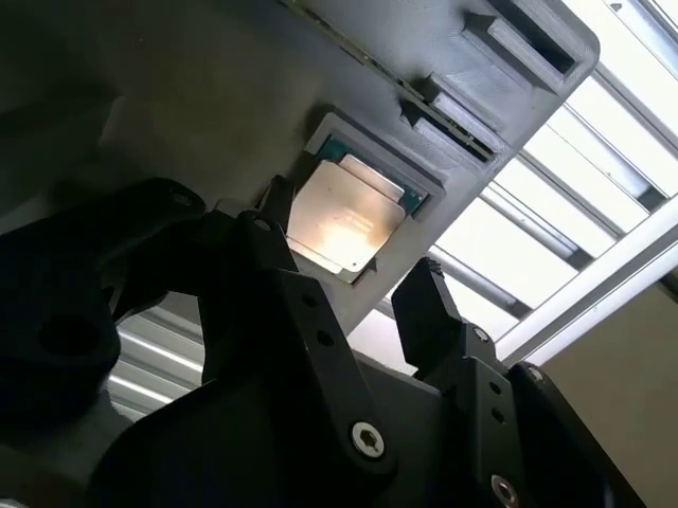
Distance (the cpu @ (344, 217), the spot at pixel (432, 412)) ... 100 millimeters
viewer distance to the cpu @ (344, 217) ... 171 millimeters
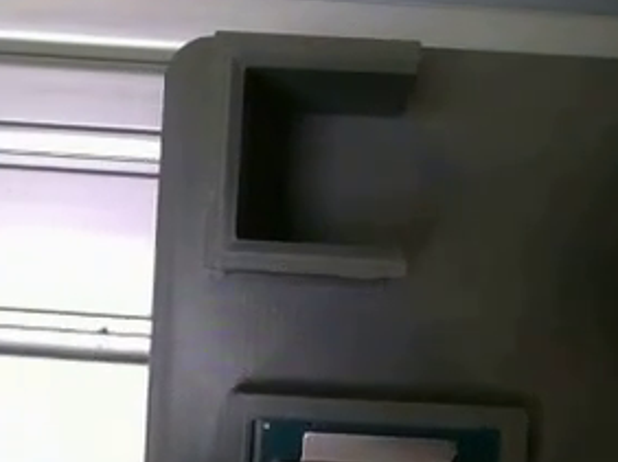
Distance (the grey recessed holder @ (378, 408), the spot at pixel (174, 430)) ... 42 millimeters
viewer distance to the grey recessed holder @ (378, 408) ... 164 millimeters
